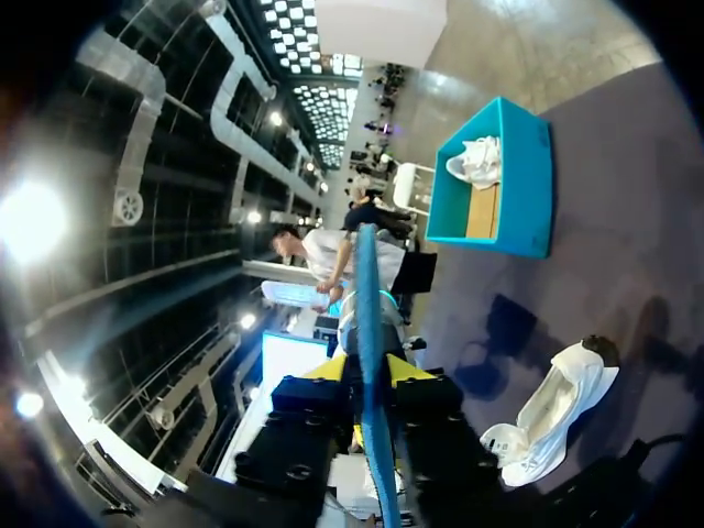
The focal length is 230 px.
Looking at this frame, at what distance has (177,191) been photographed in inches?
122.62

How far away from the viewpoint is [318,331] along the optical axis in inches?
198.91

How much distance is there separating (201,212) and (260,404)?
400.6cm

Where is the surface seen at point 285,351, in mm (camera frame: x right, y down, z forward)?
(-800, 789, 2059)

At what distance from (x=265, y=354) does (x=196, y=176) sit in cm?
390.7

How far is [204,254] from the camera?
13.881 ft

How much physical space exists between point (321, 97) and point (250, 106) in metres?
2.476

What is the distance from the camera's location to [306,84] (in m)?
5.255

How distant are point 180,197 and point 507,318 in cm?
507.2

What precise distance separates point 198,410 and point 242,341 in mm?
2464

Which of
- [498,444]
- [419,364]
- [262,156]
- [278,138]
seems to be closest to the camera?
[498,444]

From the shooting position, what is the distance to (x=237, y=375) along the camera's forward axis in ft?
16.986

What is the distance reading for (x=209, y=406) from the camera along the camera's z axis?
3838 millimetres

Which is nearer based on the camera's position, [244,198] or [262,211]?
[244,198]

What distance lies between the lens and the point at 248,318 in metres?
5.848

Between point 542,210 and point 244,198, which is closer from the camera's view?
point 542,210

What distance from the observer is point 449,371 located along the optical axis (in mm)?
658

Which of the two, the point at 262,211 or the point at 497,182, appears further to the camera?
the point at 262,211

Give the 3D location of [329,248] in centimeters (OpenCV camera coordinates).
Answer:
(-26.5, -15.6, 159.1)

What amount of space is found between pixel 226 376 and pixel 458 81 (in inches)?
305.08

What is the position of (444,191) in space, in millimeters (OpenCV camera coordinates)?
(241, -245, 667)

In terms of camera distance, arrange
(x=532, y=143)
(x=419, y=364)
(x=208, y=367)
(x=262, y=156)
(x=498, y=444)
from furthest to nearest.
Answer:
(x=262, y=156) → (x=208, y=367) → (x=419, y=364) → (x=532, y=143) → (x=498, y=444)

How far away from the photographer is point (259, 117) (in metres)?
4.706
